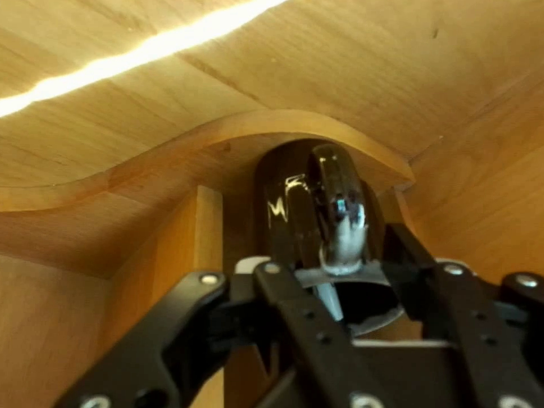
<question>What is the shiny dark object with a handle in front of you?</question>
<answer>It is a mug.</answer>
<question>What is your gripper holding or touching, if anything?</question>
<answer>Your gripper appears to be holding a dark, glossy mug.</answer>
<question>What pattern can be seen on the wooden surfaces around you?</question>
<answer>The wooden surfaces have a visible wood grain pattern.</answer>
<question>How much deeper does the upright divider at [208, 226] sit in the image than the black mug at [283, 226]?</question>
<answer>7.4 cm</answer>
